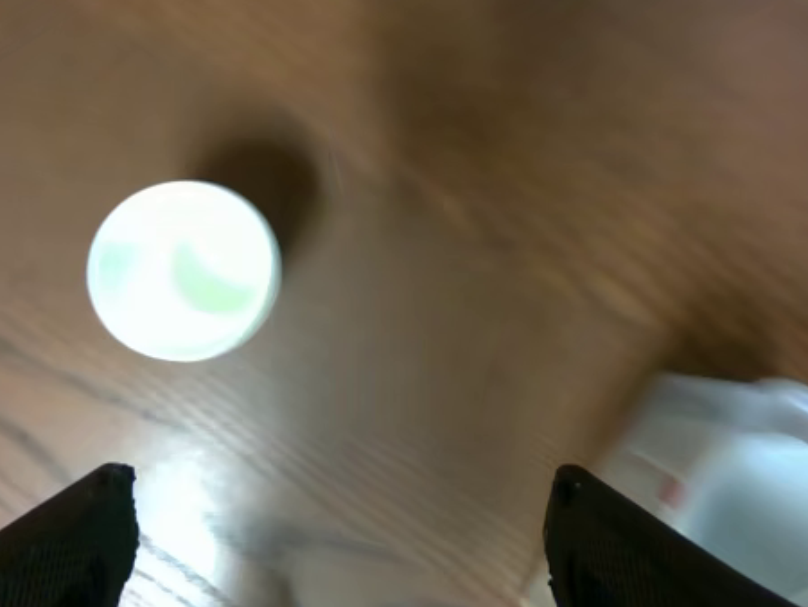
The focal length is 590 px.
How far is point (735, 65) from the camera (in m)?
0.327
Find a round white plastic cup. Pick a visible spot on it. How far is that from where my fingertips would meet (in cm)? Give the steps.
Where the fingertips would meet: at (328, 496), depth ≈ 9.5 cm
Round white plastic cup: at (182, 273), depth ≈ 31.2 cm
Forward = object depth - fingertip depth = 31.2 - 9.5 = 21.7 cm
Right of the fingertips ≈ -8.0 cm
Down from the fingertips ≈ -4.2 cm
Total distance = √(forward² + right² + down²) = √(21.7² + (-8.0)² + (-4.2)²) = 23.5 cm
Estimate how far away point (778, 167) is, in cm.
33.1
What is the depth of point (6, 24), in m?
0.318
